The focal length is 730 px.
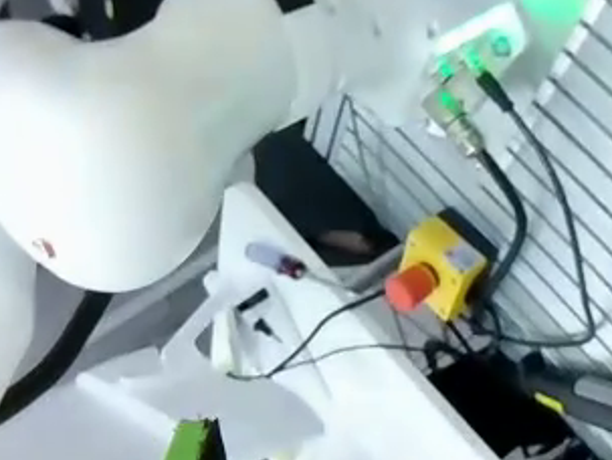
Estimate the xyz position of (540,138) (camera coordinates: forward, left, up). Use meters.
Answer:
(0.573, -0.189, 0.075)

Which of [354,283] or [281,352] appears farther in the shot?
[281,352]

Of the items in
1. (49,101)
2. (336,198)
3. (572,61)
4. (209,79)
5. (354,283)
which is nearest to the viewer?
(49,101)

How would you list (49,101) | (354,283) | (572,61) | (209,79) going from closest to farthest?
1. (49,101)
2. (209,79)
3. (572,61)
4. (354,283)

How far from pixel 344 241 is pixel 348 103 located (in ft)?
0.568

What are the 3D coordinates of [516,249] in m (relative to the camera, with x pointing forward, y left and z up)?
(0.629, -0.184, -0.017)

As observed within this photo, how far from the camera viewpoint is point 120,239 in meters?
0.359

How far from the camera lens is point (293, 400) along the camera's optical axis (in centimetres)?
92.4

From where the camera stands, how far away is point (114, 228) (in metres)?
0.356

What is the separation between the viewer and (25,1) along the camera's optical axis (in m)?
2.469

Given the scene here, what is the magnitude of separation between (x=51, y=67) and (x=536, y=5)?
1.107 feet

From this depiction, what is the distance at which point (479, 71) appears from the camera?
0.531 m

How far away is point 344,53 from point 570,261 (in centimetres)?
28.9

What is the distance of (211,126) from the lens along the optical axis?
0.392 metres

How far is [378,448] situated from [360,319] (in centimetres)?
19.4

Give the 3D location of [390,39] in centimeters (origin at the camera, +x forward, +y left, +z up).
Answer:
(47.5, -5.5, 12.7)

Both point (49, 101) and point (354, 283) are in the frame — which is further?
point (354, 283)

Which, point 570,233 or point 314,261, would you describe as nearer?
point 570,233

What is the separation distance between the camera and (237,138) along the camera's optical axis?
0.419m

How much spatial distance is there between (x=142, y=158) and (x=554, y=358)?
489 mm

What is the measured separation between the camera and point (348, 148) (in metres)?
0.802

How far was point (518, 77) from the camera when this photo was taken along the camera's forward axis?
0.551 metres

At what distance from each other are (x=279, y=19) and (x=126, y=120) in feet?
0.406
